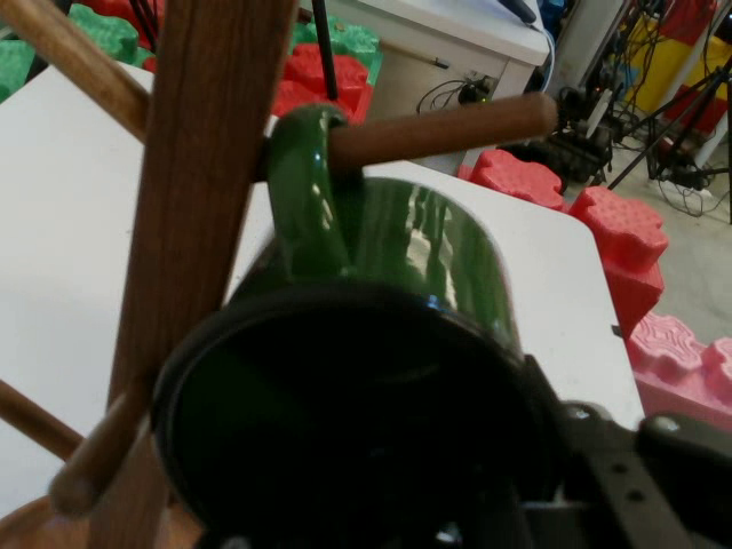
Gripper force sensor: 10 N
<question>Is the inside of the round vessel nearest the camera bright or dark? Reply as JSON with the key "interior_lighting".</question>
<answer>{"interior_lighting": "dark"}</answer>
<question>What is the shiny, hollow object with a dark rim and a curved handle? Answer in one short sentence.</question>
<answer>It is a green mug.</answer>
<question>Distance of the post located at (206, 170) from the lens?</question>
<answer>14.5 cm</answer>
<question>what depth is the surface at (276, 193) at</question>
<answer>14.0 cm</answer>
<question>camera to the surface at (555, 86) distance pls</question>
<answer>217.6 cm</answer>
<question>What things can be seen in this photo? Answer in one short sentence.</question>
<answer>A green mug, a wooden rack with pegs, a white table, red, pink and green bumpy blocks, cables and part of a black gripper are in view.</answer>
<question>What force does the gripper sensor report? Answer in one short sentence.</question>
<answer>The gripper force sensor reports 10 N.</answer>
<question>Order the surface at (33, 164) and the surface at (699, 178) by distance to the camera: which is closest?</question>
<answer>The surface at (33, 164)</answer>
